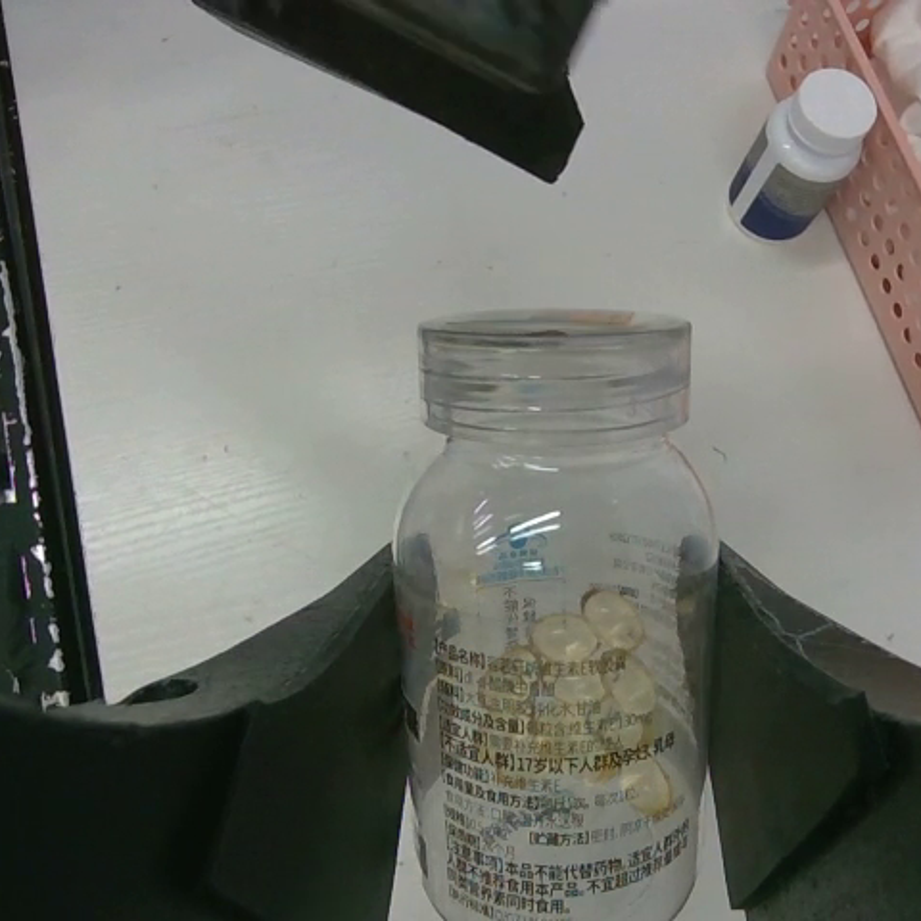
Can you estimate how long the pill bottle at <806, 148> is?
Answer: My estimate is 9.3 centimeters.
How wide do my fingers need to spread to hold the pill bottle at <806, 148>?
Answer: 4.6 centimeters wide.
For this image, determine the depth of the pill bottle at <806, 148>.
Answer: Depth: 35.6 centimeters.
